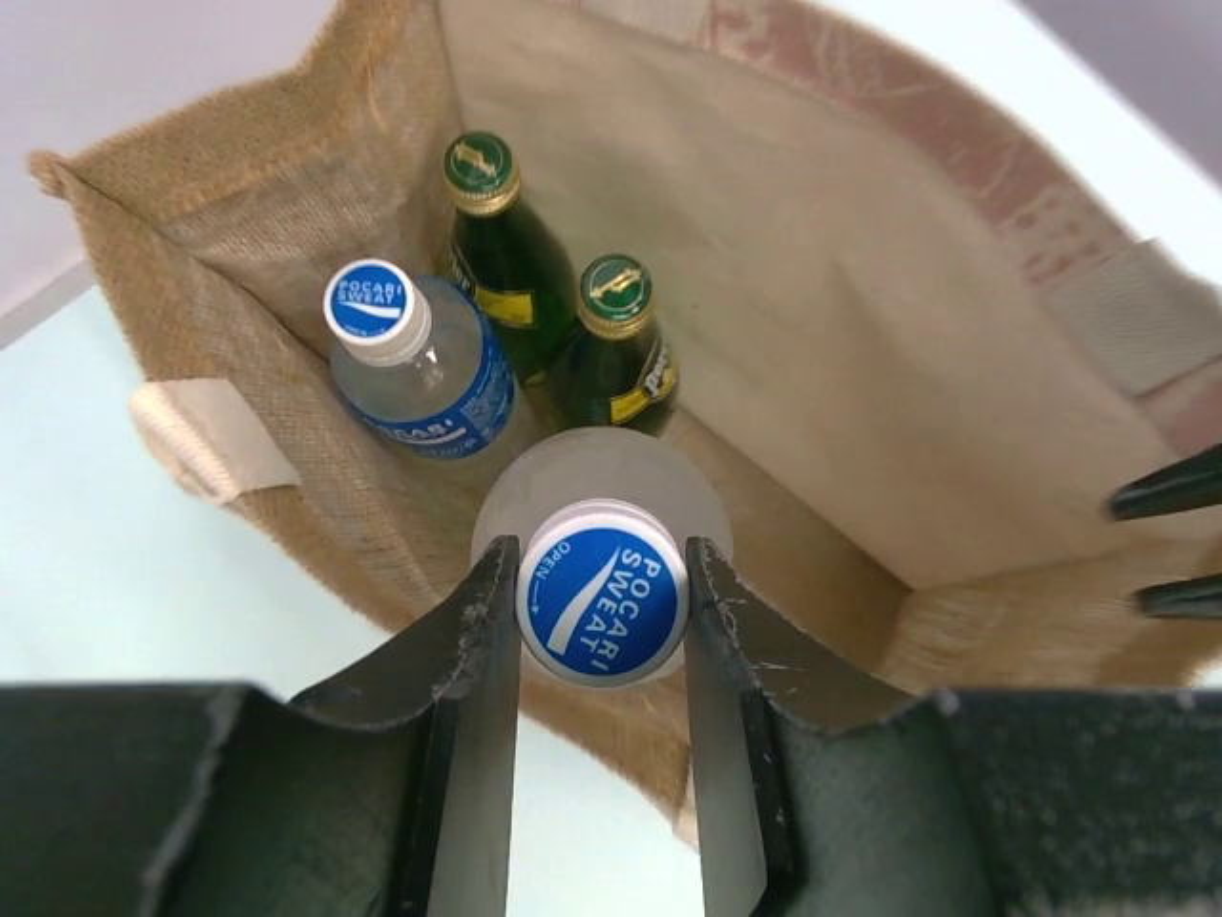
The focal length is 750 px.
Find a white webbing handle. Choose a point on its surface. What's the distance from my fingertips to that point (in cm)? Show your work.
Where the fingertips would meet: at (608, 553), depth ~ 14.9 cm
White webbing handle: at (193, 436), depth ~ 18.3 cm
Ahead = object depth - fingertip depth = 18.3 - 14.9 = 3.4 cm
Right of the fingertips ~ -10.3 cm
Down from the fingertips ~ -2.5 cm
Total distance = sqrt(ahead**2 + right**2 + down**2) = sqrt(3.4**2 + (-10.3)**2 + (-2.5)**2) = 11.1 cm
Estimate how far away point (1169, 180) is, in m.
0.458
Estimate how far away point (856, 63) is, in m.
0.218
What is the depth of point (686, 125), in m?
0.272
